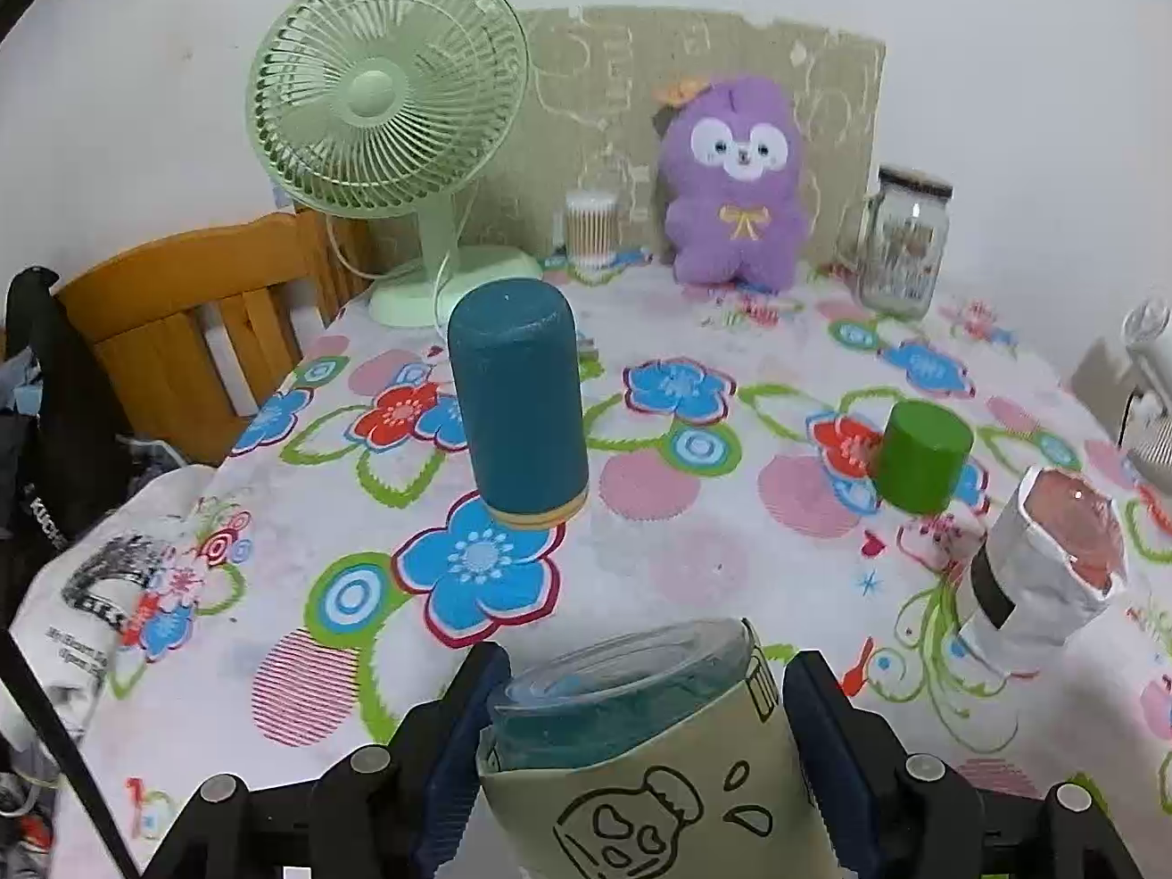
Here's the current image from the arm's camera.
- Poking the paper-wrapped cup so it drifts toward the teal bottle seen at 517,402: right or left side, as the camera sees it?
- right
- Which side of the paper-wrapped cup needs a block so the teal bottle seen at 517,402 can't slide sideways into it, right or left, from the camera's view?
- left
- If a grasp were aimed at the exact centre of this view, on which side of the gripper would the green cylinder seen at 920,455 be, right or left?
- right
- If this were one lens of a stereo pair, which would show the smaller disparity between left and right images: the paper-wrapped cup or the green cylinder seen at 920,455?
- the green cylinder
- In a nearest-first ordering of the green cylinder seen at 920,455 and the paper-wrapped cup by distance from the camera, would placing the paper-wrapped cup first be correct or wrong?
- correct
